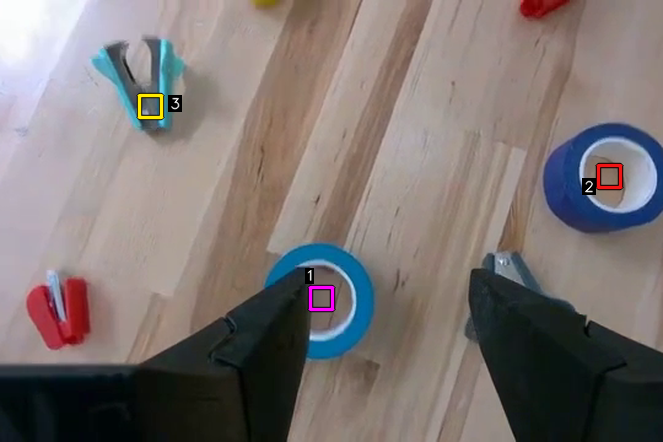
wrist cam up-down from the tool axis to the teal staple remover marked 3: up: 41 millimetres
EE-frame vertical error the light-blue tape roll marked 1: down: 69 millimetres
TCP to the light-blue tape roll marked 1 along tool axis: 114 millimetres
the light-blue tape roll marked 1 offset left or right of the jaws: left: 32 millimetres
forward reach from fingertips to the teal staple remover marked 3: 159 millimetres
